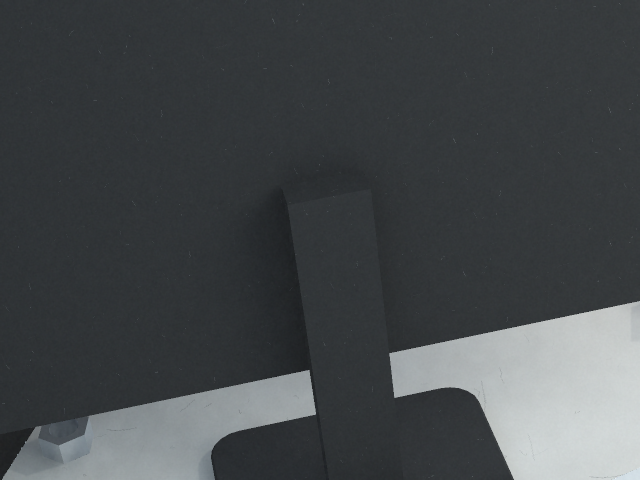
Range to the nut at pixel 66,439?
about 1152 millimetres
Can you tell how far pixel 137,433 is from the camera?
about 1180 millimetres
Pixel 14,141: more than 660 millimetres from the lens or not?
yes
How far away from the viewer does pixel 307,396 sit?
about 1194 millimetres
